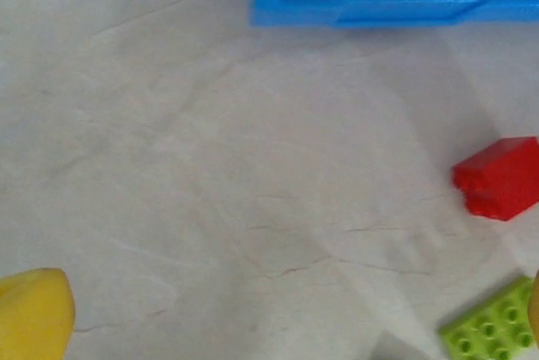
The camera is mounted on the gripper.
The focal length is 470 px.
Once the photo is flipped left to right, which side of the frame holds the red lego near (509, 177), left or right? left
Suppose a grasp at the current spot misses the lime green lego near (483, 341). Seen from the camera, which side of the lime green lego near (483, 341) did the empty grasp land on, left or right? left
